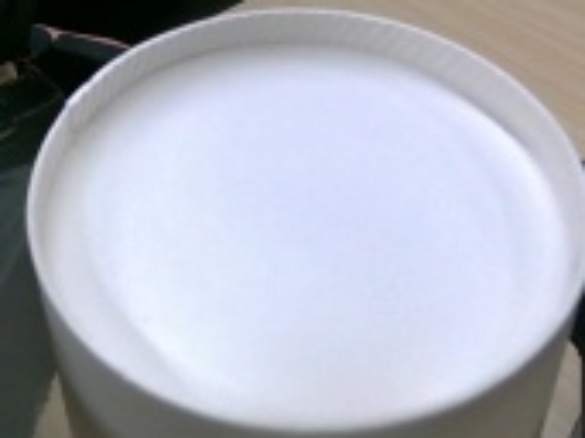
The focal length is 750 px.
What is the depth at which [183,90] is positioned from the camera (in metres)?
0.080

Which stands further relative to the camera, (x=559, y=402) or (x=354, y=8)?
(x=354, y=8)

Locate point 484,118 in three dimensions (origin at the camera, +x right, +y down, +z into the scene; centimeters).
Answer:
(2.1, -1.1, 8.3)

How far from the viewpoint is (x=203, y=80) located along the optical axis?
3.21 inches

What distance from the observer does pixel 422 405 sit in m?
0.061

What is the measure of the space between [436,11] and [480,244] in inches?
14.54

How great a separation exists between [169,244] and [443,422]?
28 millimetres

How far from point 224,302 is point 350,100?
0.029 metres

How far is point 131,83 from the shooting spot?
3.14 inches

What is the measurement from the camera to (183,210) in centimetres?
7.2

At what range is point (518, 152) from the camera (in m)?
0.080

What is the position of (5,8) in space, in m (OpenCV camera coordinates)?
(-0.053, -0.039, 0.131)

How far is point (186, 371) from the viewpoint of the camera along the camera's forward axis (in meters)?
0.061

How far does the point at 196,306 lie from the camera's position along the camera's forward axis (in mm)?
65

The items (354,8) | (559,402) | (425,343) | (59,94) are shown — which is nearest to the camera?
(425,343)

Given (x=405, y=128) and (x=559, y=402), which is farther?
(x=559, y=402)

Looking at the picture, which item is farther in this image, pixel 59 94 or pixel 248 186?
pixel 59 94

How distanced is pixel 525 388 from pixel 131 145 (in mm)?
44

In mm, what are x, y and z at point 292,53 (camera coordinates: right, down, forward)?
(0, -19, 86)

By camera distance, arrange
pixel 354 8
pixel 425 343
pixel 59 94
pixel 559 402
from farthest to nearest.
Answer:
pixel 354 8
pixel 559 402
pixel 59 94
pixel 425 343

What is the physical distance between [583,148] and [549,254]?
267 mm

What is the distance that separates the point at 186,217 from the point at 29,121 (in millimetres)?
85

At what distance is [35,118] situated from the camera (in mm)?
144
